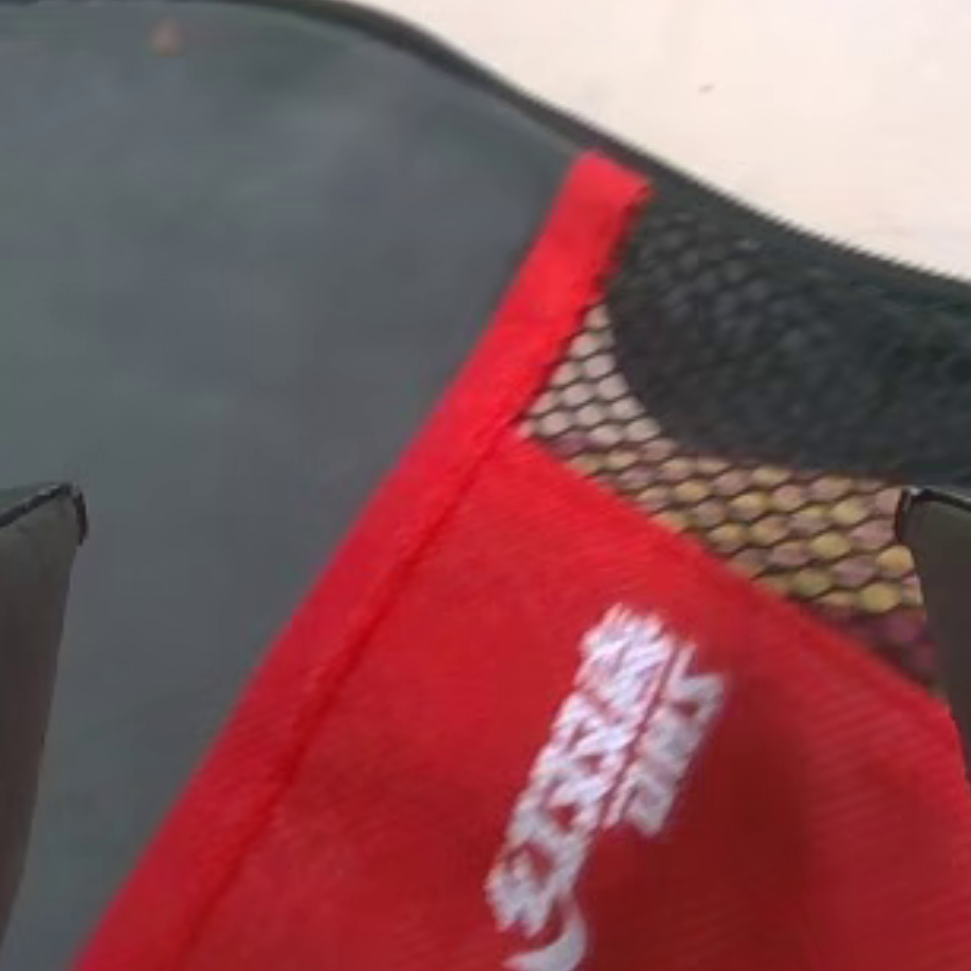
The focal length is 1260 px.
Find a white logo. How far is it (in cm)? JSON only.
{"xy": [610, 788], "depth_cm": 12.4}
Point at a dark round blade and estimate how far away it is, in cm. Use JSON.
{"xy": [17, 350], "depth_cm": 17.2}
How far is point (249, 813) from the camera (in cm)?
12.9
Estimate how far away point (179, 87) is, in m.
0.201
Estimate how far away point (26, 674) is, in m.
0.089
